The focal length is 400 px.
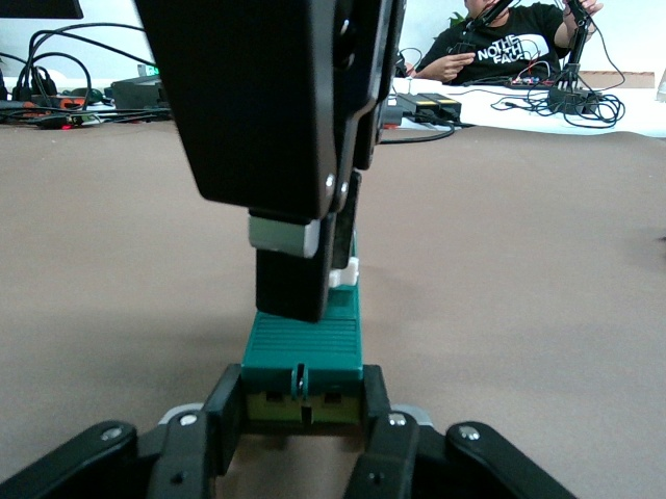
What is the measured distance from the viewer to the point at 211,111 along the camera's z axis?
3.43 inches

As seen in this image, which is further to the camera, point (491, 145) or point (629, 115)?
point (629, 115)

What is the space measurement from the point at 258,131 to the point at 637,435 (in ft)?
0.560

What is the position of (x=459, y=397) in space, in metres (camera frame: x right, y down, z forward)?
(0.050, 0.059, 0.164)

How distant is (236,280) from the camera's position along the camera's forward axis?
240mm

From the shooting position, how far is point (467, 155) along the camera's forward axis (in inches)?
19.20

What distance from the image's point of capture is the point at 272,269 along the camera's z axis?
0.423 ft

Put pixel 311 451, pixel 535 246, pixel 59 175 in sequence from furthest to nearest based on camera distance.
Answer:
pixel 59 175
pixel 535 246
pixel 311 451

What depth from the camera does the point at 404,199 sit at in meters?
0.359

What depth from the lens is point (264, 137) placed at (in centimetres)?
8.8

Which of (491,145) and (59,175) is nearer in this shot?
(59,175)

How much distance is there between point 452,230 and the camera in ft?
0.995

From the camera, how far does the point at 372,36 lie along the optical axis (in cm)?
10.3

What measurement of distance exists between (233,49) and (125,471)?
105mm

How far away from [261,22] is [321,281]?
0.246 ft

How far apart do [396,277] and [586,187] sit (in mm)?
268

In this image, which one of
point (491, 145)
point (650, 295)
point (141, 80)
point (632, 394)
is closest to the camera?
point (632, 394)

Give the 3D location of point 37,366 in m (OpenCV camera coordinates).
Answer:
(-0.132, 0.050, 0.177)

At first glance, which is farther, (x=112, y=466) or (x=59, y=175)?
(x=59, y=175)

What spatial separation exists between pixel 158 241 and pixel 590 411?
267 millimetres

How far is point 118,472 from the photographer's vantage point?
102 millimetres

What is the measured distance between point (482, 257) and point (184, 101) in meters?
0.225

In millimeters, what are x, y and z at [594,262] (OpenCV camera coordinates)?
(169, 6, 262)
